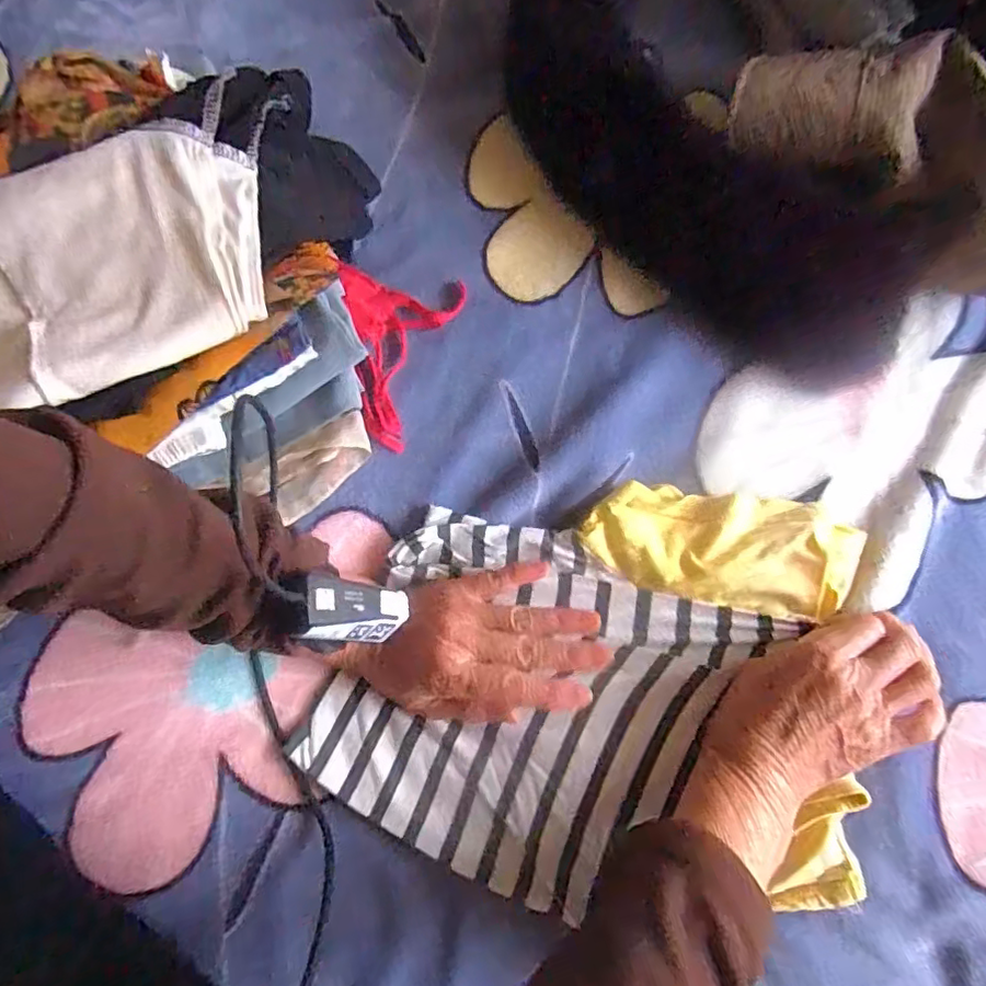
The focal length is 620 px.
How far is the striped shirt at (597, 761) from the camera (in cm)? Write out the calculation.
Opposite edges: (321, 687), (865, 897)
Physical span ≈ 35.7 cm
Span in pixels = √((865 − 321)² + (897 − 687)²) = 583 px
Depth = focal length × physical span ÷ span in pixels = 620 × 35.7 ÷ 583 = 38.0 cm
